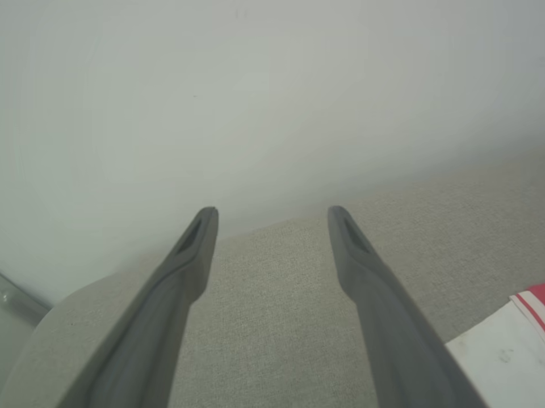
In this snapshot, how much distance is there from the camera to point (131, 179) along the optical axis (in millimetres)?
524

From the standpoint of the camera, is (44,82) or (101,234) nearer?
(44,82)

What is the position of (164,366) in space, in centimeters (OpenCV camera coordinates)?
(-2.5, 3.8, 6.6)

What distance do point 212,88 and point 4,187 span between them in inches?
16.92

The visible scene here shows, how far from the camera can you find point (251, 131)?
493mm

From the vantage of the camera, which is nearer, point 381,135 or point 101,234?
point 381,135

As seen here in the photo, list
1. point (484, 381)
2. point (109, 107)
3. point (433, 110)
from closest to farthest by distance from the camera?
point (484, 381) → point (109, 107) → point (433, 110)

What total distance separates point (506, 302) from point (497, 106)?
1.545 feet

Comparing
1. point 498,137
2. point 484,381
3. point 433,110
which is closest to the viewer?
point 484,381

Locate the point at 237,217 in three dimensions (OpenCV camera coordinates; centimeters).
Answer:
(-7.6, 3.0, 60.2)

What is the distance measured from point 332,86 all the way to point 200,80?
219 mm

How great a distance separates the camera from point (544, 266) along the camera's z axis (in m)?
0.251

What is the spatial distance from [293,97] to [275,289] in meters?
0.319

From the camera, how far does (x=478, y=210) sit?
1.084 feet

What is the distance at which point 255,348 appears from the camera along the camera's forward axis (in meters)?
0.266

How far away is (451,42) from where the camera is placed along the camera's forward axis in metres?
0.440

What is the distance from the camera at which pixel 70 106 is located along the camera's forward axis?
0.437m

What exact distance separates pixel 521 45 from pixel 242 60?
505 millimetres

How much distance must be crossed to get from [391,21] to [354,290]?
487 mm

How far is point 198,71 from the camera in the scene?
0.428 metres

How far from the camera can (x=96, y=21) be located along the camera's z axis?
0.374m

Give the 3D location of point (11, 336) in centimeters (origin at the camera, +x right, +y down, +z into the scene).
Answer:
(-57.5, 29.3, 60.4)
